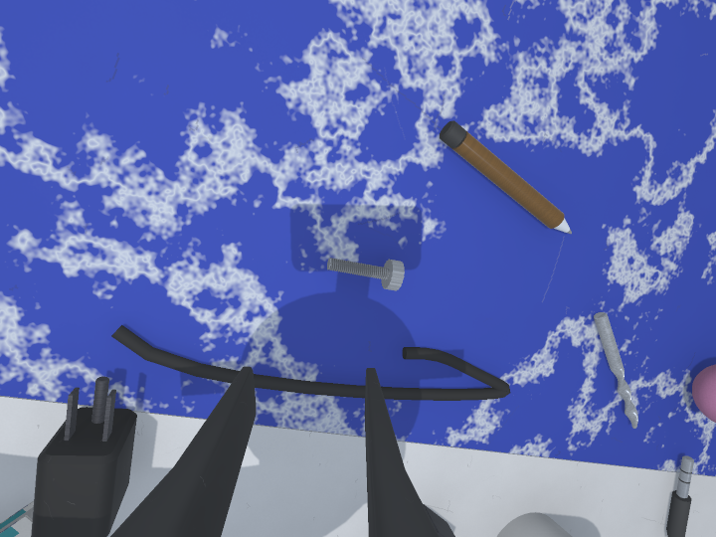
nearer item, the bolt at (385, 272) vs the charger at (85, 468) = The charger
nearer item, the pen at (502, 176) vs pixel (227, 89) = Pixel (227, 89)
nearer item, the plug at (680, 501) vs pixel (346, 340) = Pixel (346, 340)
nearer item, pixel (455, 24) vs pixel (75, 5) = Pixel (75, 5)
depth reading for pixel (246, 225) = 182 mm
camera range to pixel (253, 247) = 185 mm
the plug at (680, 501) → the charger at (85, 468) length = 356 mm
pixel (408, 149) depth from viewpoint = 194 mm
